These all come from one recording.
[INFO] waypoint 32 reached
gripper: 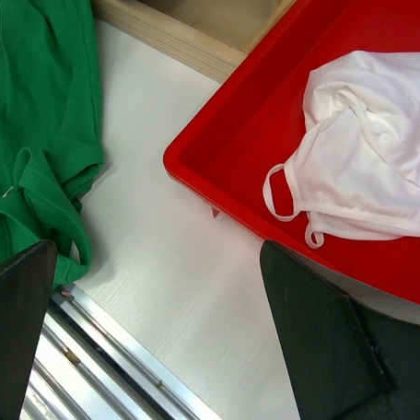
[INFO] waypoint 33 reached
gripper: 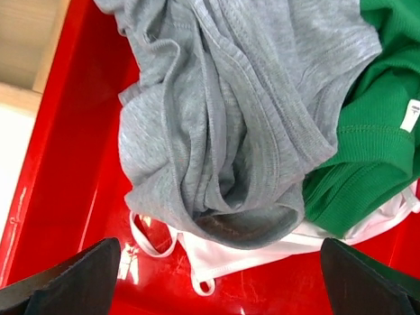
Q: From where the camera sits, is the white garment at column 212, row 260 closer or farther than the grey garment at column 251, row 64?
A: Farther.
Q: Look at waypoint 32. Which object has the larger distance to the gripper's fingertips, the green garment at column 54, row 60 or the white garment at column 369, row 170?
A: The green garment.
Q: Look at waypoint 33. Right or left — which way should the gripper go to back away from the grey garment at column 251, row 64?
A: Left.
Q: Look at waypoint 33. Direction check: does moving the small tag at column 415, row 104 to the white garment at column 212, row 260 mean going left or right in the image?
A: Left.
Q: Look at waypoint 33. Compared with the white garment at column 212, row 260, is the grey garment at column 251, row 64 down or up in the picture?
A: Up.
